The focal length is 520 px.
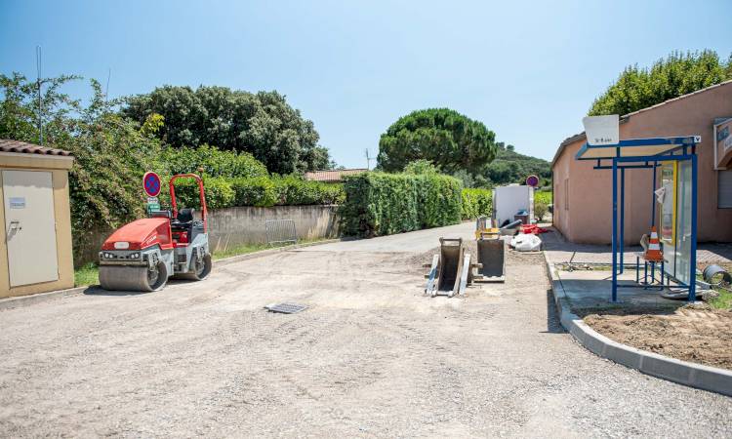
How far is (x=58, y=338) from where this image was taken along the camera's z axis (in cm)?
666

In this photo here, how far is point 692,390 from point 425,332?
309 centimetres

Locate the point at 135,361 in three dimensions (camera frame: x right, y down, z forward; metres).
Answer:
(-2.49, 1.53, 5.60)

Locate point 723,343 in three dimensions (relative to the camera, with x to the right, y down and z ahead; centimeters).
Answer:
(358, 124, 518)

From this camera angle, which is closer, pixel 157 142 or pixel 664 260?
pixel 664 260

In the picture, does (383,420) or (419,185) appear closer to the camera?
(383,420)

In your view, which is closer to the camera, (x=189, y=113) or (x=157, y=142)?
(x=157, y=142)

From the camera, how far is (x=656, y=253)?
8078 millimetres

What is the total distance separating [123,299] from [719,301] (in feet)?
31.0

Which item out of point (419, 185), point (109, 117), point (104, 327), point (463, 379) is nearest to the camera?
point (463, 379)

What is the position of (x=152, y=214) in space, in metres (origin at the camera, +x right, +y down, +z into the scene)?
(-4.42, -0.11, 10.74)

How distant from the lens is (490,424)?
12.6ft

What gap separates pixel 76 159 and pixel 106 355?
791 centimetres

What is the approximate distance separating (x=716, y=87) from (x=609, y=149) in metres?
8.05

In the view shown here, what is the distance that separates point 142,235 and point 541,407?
7965mm

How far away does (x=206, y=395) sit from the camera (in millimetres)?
4531

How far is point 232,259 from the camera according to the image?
14.8 meters

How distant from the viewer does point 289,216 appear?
20.0 m

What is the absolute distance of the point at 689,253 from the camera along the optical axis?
742 centimetres

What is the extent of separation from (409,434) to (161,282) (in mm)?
7901

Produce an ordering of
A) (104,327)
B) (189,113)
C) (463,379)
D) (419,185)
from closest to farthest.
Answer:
1. (463,379)
2. (104,327)
3. (419,185)
4. (189,113)

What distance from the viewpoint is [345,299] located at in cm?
916

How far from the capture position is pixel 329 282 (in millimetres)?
11195
